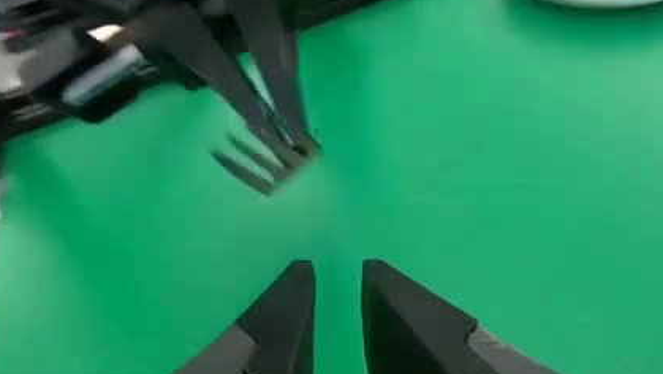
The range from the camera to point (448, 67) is 44.7 cm.
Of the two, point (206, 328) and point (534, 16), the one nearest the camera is point (206, 328).
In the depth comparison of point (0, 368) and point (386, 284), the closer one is point (386, 284).
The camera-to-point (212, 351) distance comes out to 6.4 cm.
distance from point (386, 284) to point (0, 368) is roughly 33.1 cm
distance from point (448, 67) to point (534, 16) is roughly 10.2 cm
